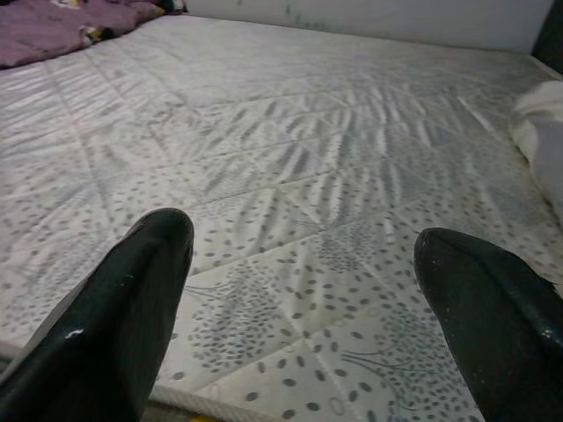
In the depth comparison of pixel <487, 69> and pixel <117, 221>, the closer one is pixel <117, 221>.
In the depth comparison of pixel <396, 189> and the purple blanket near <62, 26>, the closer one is pixel <396, 189>.
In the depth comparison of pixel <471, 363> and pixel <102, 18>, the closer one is pixel <471, 363>.
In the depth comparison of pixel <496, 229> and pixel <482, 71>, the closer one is pixel <496, 229>.
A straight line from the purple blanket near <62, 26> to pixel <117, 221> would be 0.87 metres long.
